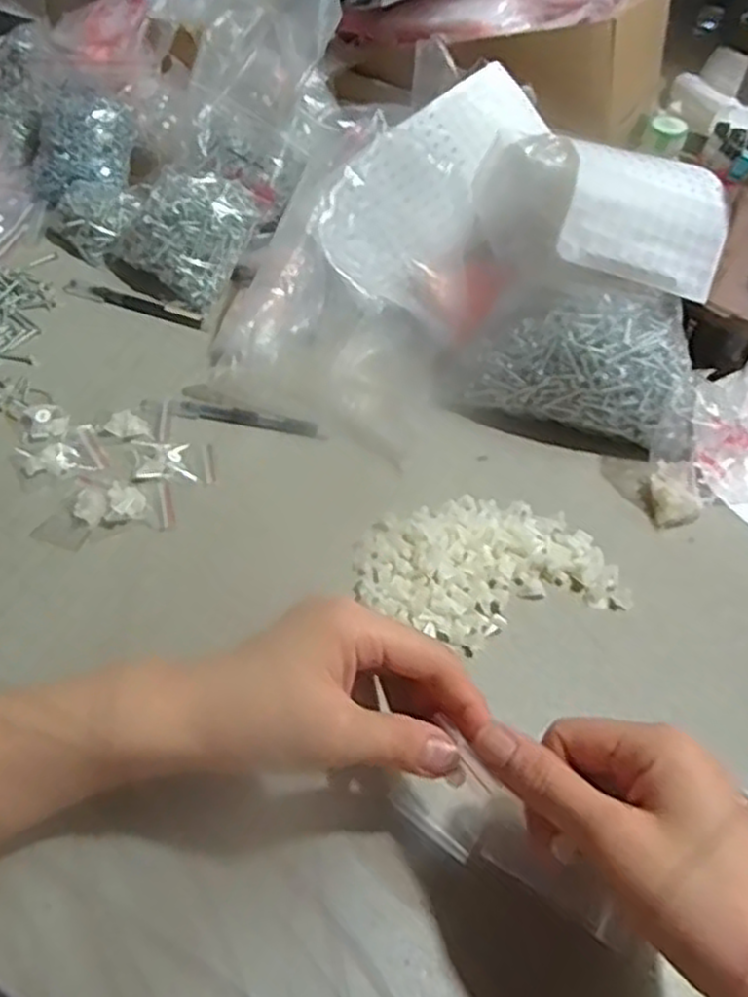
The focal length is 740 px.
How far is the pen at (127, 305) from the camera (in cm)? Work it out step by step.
Edges: (68, 283), (203, 322)
Physical size parallel to the image plane ≈ 12.3 cm
Apparent size = √((203 − 68)² + (322 − 283)²) = 141 px
Depth = focal length × physical size / apparent size = 740 × 12.3 / 141 = 64.6 cm
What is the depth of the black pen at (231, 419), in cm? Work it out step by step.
Edges: (164, 405), (317, 429)
Physical size parallel to the image plane ≈ 11.6 cm
Apparent size = √((317 − 164)² + (429 − 405)²) = 155 px
Depth = focal length × physical size / apparent size = 740 × 11.6 / 155 = 55.4 cm
